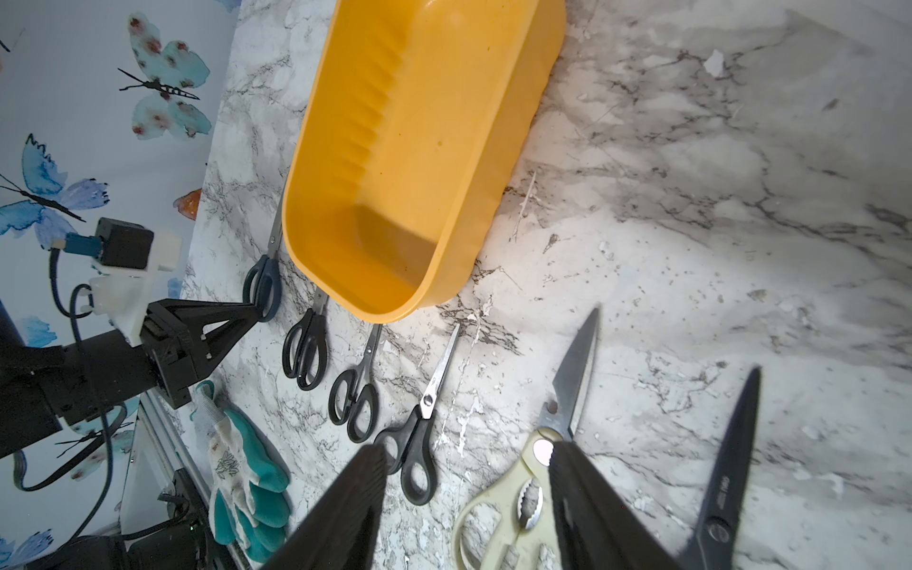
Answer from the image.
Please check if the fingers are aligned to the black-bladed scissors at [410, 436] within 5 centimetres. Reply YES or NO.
NO
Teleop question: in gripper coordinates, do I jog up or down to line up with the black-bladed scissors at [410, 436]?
down
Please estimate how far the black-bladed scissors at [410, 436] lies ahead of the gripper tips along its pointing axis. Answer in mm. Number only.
114
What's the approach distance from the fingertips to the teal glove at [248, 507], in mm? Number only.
140
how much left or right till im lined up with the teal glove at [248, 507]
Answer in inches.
8.9 left
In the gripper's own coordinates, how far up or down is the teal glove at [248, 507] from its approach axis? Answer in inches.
10.4 down
